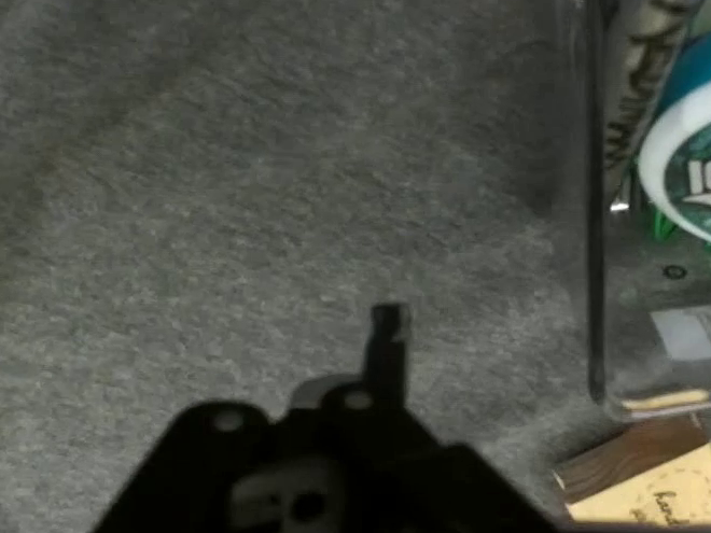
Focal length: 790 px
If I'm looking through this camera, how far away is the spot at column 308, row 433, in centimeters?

Roughly 12.1 centimeters

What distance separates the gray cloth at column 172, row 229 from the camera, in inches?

Roughly 9.0 inches

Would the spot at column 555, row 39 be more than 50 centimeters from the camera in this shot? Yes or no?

No

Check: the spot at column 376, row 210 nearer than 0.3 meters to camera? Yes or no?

Yes

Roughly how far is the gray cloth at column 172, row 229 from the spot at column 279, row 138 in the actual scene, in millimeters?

Roughly 41 millimeters

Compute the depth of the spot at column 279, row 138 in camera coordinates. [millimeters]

Roughly 218 millimeters

